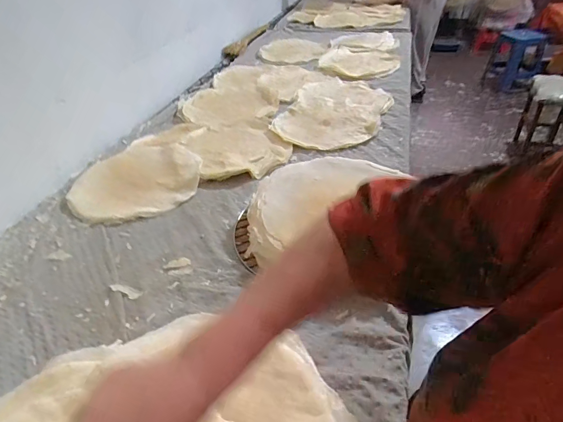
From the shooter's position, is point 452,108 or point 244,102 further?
point 452,108

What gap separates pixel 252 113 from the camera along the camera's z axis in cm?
146.4

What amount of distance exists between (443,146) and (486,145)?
0.27 meters

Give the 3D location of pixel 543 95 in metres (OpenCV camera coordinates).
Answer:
(1.391, -0.616, 2.021)

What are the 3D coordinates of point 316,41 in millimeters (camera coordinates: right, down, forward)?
(180, -870, 1954)

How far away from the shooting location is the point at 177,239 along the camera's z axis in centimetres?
94.7

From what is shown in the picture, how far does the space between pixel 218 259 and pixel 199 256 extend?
0.05 metres

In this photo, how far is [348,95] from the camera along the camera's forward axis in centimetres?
147.7

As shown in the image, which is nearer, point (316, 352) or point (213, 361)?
point (213, 361)

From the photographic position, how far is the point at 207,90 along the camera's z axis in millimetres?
1637

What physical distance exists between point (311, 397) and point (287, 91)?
4.173ft

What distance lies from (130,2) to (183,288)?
1648 mm

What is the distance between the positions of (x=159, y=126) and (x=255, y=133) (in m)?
0.45

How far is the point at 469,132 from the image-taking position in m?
2.49

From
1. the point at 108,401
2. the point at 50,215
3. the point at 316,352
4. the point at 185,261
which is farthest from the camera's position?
the point at 50,215

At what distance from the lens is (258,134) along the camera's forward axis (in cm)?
134.5

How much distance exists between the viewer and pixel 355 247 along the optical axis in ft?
1.16

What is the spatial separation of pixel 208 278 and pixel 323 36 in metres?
1.60

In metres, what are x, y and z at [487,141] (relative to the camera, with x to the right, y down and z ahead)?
(1.311, -0.443, 2.413)

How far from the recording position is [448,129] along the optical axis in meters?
2.50

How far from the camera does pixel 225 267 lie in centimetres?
86.3

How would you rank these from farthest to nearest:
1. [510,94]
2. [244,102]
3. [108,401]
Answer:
[510,94], [244,102], [108,401]

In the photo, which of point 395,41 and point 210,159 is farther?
point 395,41
